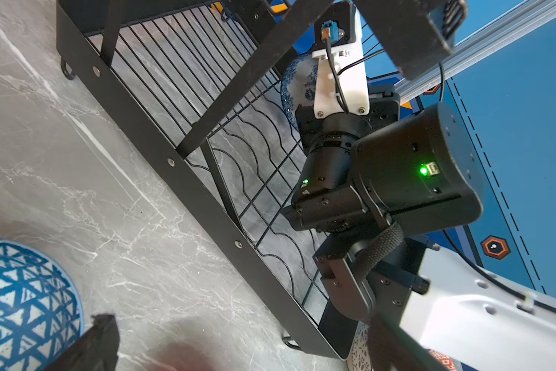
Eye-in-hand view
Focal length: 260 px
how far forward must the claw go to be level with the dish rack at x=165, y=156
17.4 cm
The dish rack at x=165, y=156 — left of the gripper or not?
Yes
